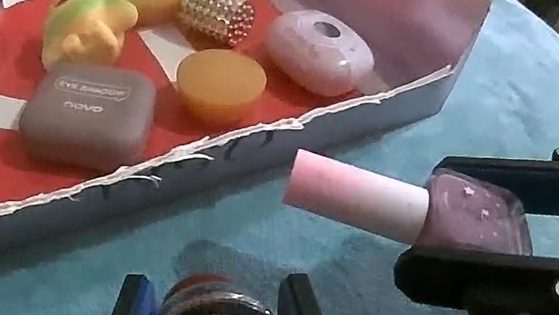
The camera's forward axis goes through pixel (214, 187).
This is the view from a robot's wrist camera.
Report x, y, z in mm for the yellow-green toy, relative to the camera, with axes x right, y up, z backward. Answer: (-53, 60, -203)
